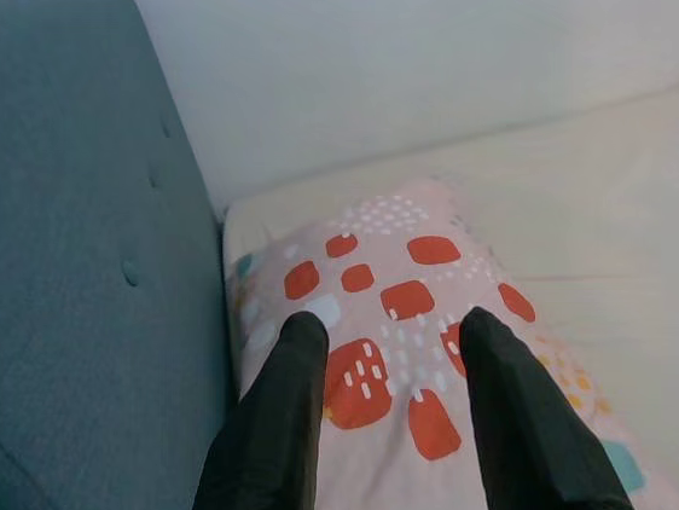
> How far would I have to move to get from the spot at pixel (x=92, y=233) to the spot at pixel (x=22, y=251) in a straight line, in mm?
96 mm
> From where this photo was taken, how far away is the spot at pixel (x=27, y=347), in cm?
23.7 cm
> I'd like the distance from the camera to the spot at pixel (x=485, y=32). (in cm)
98.0 cm
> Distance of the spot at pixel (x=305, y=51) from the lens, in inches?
36.0 in
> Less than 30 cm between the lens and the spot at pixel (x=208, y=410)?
no
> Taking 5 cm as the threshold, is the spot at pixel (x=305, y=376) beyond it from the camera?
yes
